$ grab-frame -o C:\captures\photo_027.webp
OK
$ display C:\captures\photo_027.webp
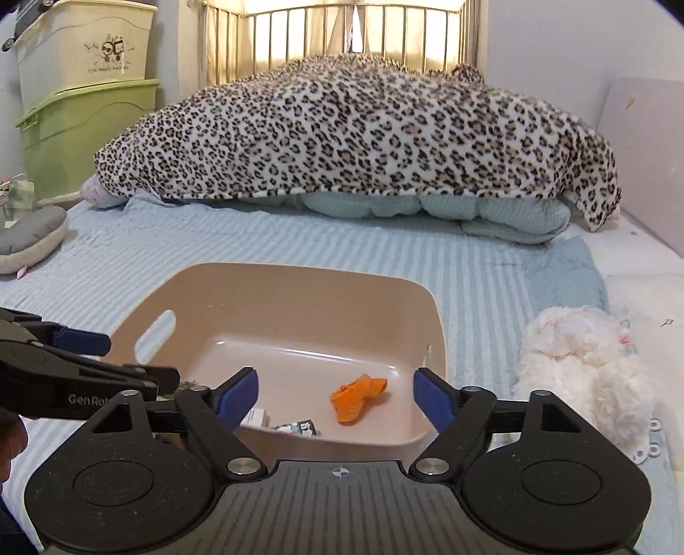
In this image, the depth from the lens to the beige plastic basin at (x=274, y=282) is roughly 36.5 cm.
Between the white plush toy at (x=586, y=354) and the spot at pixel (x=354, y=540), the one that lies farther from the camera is the white plush toy at (x=586, y=354).
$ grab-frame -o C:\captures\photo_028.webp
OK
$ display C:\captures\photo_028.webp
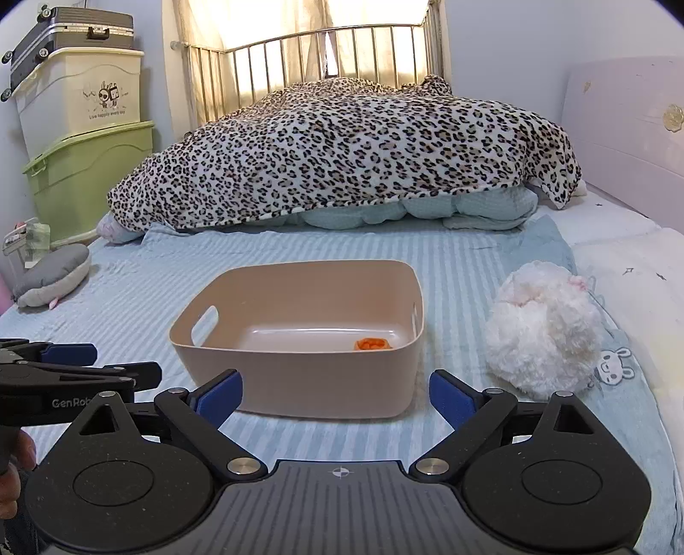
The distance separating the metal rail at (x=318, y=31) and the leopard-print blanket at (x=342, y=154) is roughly 157.7 cm.
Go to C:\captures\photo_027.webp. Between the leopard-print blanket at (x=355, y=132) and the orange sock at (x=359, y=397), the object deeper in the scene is the leopard-print blanket.
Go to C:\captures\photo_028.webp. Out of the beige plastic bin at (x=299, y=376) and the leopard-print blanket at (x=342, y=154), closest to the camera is the beige plastic bin.
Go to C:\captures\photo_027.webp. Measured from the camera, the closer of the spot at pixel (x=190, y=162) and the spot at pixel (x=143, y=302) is the spot at pixel (x=143, y=302).
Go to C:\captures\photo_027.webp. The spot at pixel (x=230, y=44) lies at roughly 142.5 cm from the camera.
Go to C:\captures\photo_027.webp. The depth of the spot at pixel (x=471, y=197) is 65.9 cm.
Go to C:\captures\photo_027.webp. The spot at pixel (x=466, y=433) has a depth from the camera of 7.0 cm.
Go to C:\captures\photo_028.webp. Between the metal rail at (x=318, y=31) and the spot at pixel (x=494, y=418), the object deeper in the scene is the metal rail at (x=318, y=31).
